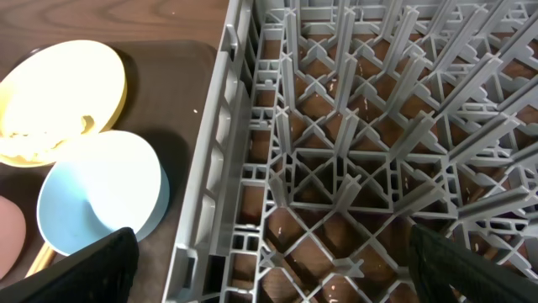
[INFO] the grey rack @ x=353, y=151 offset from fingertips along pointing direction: 17.5 cm
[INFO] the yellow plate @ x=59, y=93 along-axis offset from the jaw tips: 28.7 cm
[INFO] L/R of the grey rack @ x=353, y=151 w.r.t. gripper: right
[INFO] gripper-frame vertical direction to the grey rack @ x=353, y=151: down
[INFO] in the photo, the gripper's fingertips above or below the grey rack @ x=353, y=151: below
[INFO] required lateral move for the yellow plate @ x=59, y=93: left
